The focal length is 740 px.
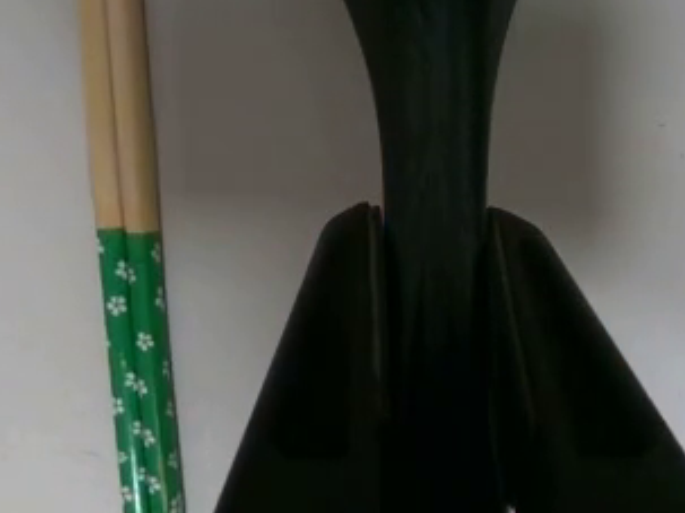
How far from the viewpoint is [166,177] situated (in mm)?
176

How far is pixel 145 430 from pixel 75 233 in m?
0.051

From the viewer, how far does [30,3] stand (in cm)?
17.2

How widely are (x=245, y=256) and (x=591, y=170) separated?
83 millimetres

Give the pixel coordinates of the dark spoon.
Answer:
(426, 50)

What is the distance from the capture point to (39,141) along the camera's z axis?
181 millimetres

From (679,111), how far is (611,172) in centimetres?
2.0

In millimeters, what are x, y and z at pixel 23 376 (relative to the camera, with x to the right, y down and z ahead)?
(-82, 31, 195)

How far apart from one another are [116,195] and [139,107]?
2.1 centimetres

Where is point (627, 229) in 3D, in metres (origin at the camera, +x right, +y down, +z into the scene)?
(0.066, -0.006, 0.167)

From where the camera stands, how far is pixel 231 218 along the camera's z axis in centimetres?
17.7

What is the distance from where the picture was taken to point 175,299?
0.182m

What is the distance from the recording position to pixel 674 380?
17.4 centimetres

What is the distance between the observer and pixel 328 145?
16.9cm

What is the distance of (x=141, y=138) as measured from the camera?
0.172m
